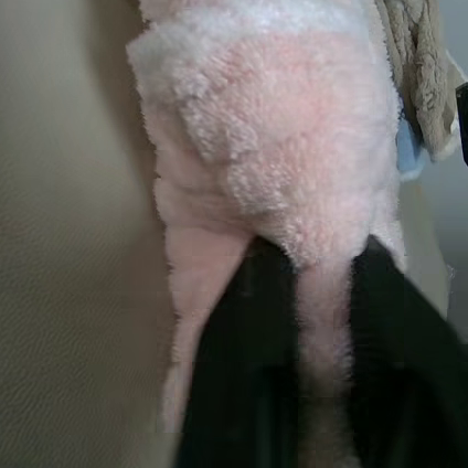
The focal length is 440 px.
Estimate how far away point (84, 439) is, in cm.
9.7
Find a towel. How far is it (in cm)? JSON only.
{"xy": [268, 95], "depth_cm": 7.0}
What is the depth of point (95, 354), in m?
0.102
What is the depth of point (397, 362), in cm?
6.0
